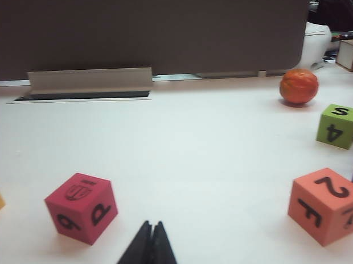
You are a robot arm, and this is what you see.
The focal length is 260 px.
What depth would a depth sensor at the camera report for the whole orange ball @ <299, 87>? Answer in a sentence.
I'd say 21.0 in.
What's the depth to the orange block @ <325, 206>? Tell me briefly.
Roughly 9.7 in.
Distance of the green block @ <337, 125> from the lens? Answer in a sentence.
I'd say 15.9 in.
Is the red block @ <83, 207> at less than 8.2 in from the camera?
No.
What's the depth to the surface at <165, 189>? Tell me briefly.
Approximately 13.9 in.
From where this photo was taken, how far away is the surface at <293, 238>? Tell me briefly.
Roughly 10.8 in from the viewpoint.
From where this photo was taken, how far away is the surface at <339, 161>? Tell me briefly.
Roughly 15.1 in.
